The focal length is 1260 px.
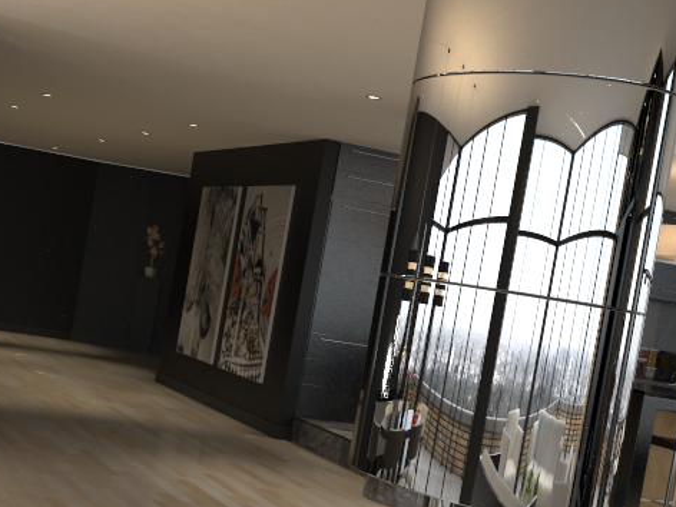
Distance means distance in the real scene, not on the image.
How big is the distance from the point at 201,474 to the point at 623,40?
585 cm

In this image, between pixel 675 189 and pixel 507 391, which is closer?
pixel 507 391

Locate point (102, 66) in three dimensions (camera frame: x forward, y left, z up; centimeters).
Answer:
(913, 171, 136)

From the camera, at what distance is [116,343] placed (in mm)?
18847

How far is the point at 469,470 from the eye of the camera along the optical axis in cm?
346

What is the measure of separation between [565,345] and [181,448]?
6638mm

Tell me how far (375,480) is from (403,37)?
351cm

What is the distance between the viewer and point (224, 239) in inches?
523

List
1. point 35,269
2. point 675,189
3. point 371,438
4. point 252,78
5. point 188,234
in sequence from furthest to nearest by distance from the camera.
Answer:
point 35,269, point 188,234, point 675,189, point 252,78, point 371,438

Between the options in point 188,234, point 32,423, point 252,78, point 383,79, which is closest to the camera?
point 383,79

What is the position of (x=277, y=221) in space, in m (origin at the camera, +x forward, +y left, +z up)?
(12.04, 0.58, 0.30)

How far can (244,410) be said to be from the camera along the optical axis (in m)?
12.1

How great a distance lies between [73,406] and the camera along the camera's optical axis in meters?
11.1

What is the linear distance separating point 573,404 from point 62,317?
631 inches

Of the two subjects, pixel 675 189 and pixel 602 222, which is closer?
pixel 602 222

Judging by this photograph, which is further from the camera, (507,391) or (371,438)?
(371,438)

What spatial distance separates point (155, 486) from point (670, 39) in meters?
5.26

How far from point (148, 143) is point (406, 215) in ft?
36.9

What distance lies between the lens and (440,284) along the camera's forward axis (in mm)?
3597

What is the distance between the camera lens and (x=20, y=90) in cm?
1142

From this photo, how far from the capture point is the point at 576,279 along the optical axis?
11.2ft

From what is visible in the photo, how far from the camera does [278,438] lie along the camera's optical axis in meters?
11.3

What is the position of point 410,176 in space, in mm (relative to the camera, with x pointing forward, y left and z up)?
(3800, -210, 225)
